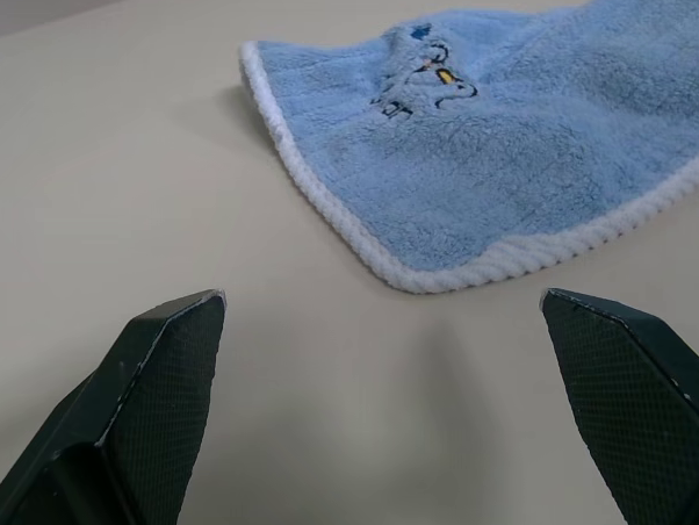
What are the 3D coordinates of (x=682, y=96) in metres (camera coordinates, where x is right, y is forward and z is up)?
(0.142, 0.196, 0.071)

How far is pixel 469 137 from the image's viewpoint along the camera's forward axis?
0.621ft

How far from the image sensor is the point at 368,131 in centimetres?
20.2

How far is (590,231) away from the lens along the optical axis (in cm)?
16.0

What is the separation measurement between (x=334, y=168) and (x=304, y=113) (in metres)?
0.041

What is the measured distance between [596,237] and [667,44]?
11.8cm

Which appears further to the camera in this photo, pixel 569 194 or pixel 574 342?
pixel 569 194

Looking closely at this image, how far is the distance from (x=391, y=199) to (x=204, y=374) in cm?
10.9

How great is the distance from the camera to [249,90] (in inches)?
8.90

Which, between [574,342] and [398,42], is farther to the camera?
[398,42]

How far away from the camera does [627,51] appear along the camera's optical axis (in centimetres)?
20.5

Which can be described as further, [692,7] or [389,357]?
[692,7]

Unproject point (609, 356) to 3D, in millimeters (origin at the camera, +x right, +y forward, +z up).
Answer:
(44, 78, -16)

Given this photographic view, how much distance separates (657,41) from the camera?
0.209m

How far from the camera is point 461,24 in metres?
0.225

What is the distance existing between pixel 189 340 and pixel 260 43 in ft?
0.635

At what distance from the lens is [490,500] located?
0.106m

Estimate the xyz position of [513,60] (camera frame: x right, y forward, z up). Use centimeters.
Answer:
(7.7, 21.6, 9.5)

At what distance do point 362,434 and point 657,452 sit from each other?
73 millimetres

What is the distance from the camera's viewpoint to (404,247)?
0.161m

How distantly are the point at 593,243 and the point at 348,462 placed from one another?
0.110 meters

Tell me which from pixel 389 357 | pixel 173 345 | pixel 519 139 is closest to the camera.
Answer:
pixel 173 345

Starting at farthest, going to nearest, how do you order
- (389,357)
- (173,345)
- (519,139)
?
(519,139) > (389,357) > (173,345)
